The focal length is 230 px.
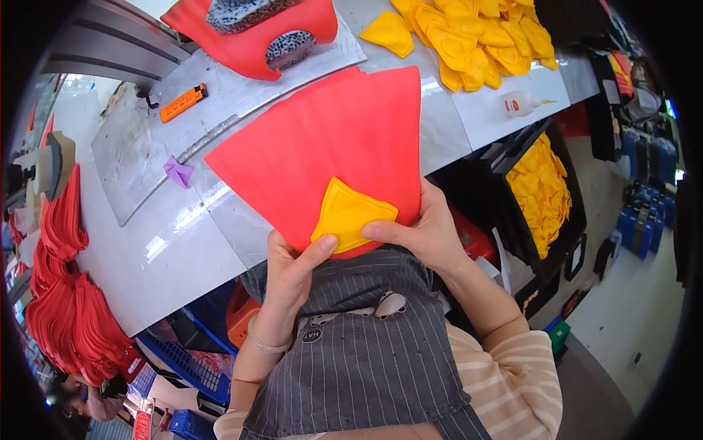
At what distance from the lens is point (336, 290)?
0.335 metres

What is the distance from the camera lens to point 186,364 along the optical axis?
95.6 centimetres

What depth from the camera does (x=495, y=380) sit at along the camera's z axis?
0.148 m

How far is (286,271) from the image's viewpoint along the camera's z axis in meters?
0.214

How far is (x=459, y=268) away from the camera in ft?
0.738

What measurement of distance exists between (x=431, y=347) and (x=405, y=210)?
0.466 feet

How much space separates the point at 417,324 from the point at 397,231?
0.107 meters

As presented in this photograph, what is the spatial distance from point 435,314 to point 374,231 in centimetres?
12.7

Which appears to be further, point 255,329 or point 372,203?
point 255,329

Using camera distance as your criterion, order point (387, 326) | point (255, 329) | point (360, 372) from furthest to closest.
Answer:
point (255, 329)
point (387, 326)
point (360, 372)

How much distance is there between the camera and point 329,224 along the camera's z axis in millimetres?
208

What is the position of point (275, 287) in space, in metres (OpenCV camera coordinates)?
(-0.080, 0.063, 0.233)

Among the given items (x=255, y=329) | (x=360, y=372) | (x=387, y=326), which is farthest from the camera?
(x=255, y=329)

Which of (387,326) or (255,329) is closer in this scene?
(387,326)

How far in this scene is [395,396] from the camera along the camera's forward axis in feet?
0.524

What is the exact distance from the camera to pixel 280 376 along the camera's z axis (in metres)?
0.206

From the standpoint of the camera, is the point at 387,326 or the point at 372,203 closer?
the point at 372,203

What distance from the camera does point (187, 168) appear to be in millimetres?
259

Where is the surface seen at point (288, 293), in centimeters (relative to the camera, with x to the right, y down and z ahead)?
(-6.2, 6.5, 22.0)

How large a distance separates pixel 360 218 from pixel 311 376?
167 millimetres

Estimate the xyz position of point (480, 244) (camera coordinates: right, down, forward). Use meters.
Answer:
(0.465, 0.052, 0.693)

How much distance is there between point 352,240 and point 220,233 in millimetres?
216

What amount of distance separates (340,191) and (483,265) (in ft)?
1.932
